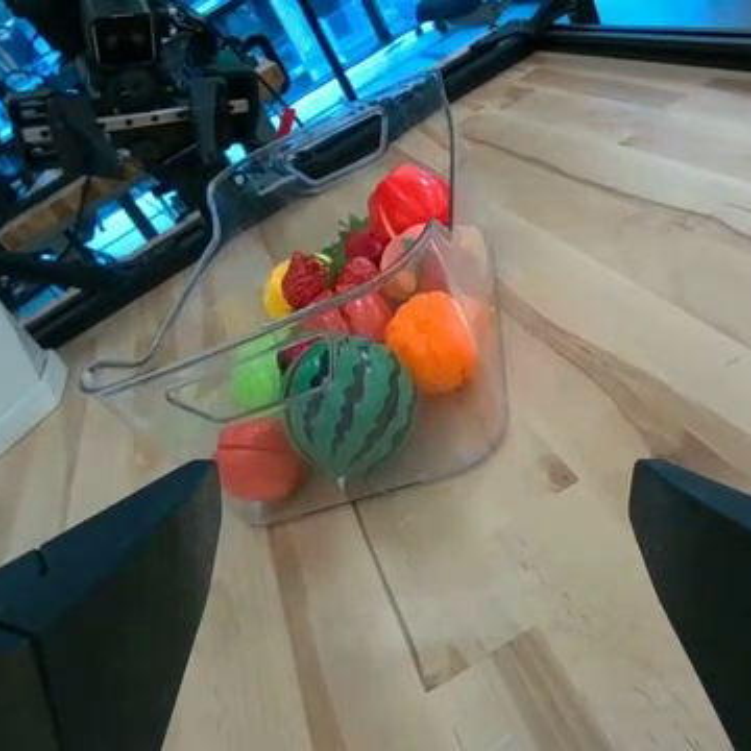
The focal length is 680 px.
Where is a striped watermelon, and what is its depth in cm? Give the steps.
Location: (349, 424)
Opposite edges: (300, 356), (396, 452)
Size in the image = sqrt((396 - 300)^2 + (452 - 356)^2) = 136 px
Actual size ≈ 5.9 cm
Distance from the camera = focal length * actual size / size in the image = 680 * 5.9 / 136 = 29.5 cm
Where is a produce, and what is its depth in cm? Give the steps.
Location: (428, 334)
Opposite edges: (407, 303), (464, 380)
Size in the image = sqrt((464 - 407)^2 + (380 - 303)^2) = 96 px
Actual size ≈ 4.5 cm
Distance from the camera = focal length * actual size / size in the image = 680 * 4.5 / 96 = 31.9 cm
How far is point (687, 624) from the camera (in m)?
0.09
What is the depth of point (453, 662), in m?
0.23
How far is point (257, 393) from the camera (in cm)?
30.0
